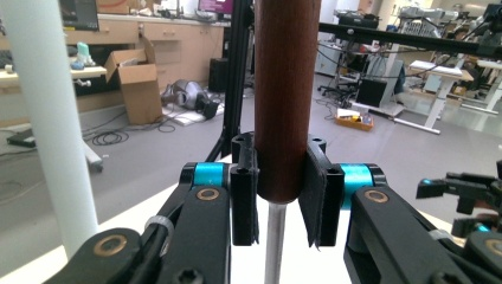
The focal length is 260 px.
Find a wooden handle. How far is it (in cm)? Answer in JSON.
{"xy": [287, 18], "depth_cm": 7.5}
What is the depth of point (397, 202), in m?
0.067
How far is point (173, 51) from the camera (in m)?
2.867
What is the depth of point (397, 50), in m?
3.321
